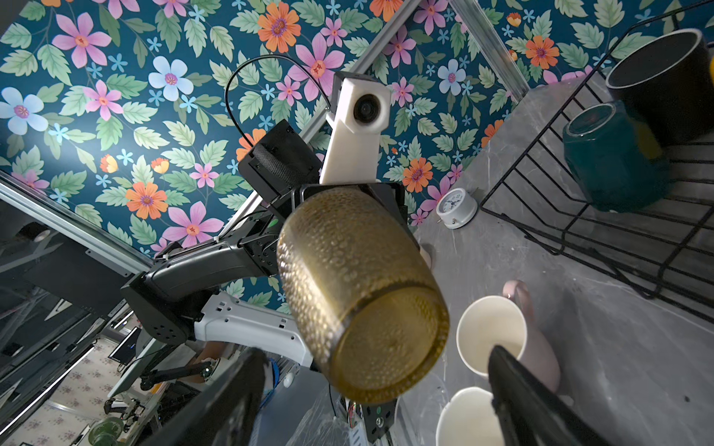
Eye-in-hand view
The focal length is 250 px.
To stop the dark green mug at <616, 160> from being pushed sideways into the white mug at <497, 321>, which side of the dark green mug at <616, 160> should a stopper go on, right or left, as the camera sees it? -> Left
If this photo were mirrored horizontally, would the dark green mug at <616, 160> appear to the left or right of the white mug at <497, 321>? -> Left
